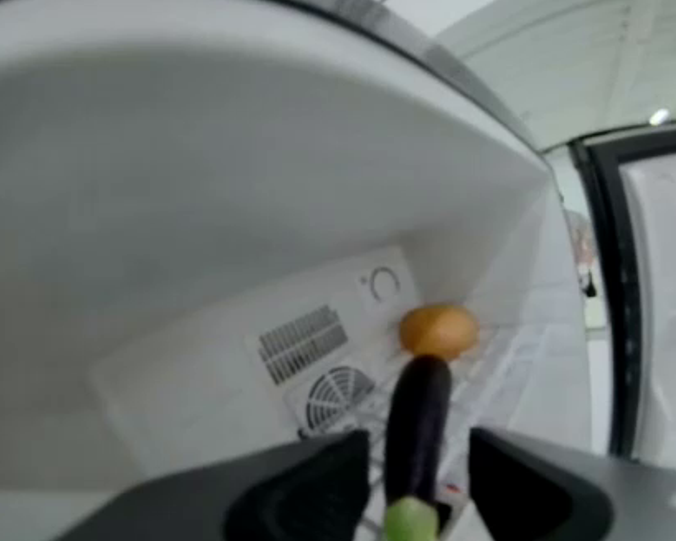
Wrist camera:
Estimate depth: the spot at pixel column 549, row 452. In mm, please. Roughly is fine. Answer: 40 mm
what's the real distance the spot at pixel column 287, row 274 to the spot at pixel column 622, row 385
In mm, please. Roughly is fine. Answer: 370 mm
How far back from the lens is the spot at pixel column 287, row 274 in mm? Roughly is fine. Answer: 229 mm
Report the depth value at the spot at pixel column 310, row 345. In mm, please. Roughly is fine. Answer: 240 mm
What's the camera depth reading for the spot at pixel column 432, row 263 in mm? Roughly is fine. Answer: 299 mm
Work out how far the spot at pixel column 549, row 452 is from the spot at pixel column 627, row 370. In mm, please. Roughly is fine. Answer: 254 mm
